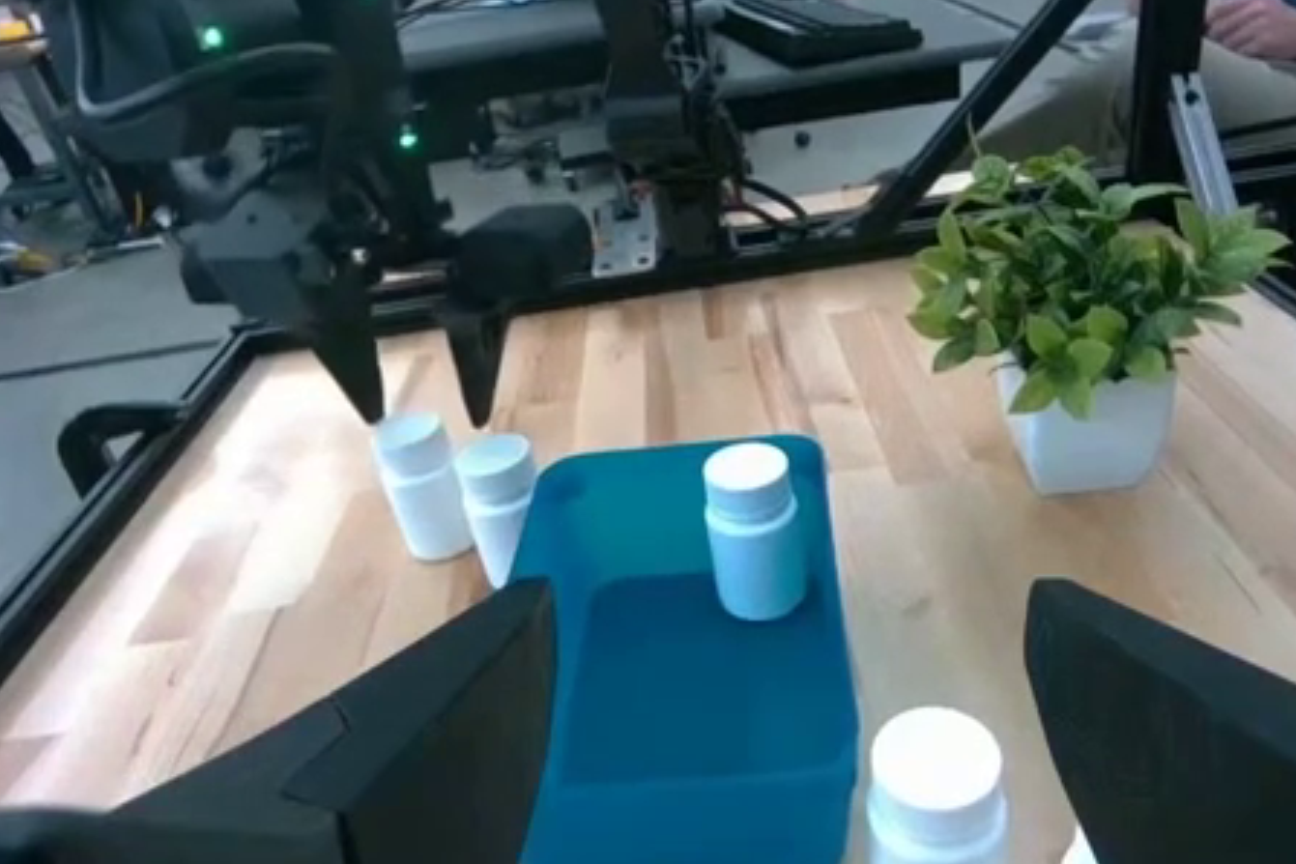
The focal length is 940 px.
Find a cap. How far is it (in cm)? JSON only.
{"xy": [749, 465], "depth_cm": 37.1}
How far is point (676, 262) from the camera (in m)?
0.637
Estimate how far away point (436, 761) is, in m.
0.071
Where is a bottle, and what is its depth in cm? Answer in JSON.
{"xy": [937, 763], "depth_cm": 25.1}
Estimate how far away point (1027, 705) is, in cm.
32.3
